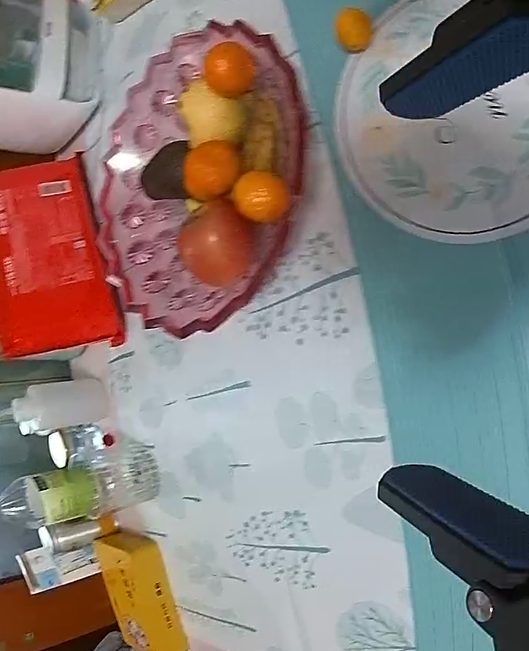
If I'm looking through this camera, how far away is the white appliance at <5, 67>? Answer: 0.472 m
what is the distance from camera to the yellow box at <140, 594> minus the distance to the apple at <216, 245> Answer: 0.175 m
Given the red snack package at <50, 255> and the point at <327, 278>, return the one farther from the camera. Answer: the red snack package at <50, 255>
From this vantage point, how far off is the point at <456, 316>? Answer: 0.292 m
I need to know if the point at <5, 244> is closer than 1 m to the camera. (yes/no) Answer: yes
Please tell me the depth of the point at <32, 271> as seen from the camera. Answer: 0.502 m
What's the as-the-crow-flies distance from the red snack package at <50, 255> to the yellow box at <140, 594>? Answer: 0.445 m
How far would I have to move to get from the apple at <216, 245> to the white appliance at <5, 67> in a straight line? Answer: 0.436 m
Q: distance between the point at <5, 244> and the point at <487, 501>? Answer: 0.570 m
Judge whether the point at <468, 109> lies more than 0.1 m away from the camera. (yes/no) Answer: yes
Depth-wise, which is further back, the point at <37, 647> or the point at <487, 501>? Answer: the point at <37, 647>
